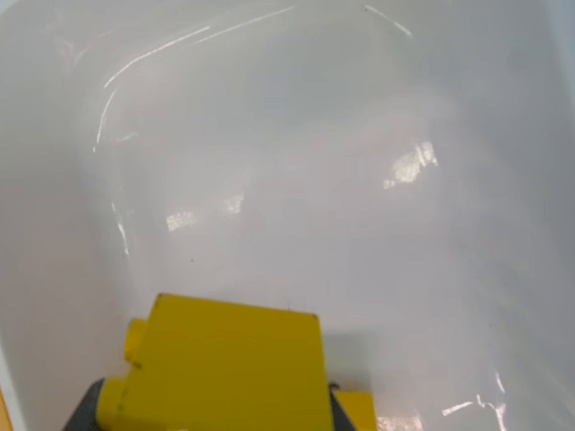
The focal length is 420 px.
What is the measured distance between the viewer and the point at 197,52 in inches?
6.07

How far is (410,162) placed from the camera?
158mm

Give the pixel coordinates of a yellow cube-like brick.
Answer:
(221, 403)

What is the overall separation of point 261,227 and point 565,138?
0.325 ft

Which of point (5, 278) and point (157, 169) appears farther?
point (157, 169)

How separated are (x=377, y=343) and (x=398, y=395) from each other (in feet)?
0.065

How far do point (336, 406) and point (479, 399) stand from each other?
10.4 cm

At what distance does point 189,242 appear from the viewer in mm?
173

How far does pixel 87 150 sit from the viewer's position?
164mm

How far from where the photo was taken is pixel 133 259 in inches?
6.96

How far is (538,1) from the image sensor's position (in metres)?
0.088

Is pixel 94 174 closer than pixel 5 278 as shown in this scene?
No

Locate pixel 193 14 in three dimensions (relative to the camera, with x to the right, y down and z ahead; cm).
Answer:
(-3.4, -7.0, 14.6)

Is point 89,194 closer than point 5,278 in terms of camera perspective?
No

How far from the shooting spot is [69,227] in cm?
15.6

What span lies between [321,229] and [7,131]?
116mm

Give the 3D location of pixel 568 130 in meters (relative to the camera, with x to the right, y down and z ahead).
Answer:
(0.052, -0.016, 0.093)

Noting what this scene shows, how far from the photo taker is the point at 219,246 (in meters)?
0.172
